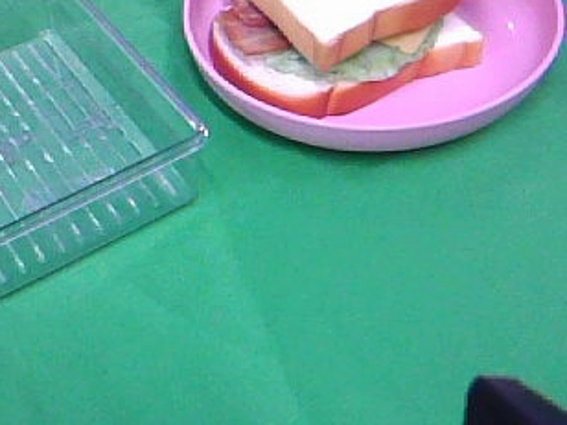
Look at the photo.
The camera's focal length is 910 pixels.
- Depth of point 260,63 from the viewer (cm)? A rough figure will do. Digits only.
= 50
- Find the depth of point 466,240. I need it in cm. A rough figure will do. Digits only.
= 46
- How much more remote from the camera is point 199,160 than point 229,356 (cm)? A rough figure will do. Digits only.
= 8
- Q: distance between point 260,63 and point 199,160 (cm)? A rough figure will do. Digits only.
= 6
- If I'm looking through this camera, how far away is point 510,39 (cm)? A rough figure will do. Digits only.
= 54
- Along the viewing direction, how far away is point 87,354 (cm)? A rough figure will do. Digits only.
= 41
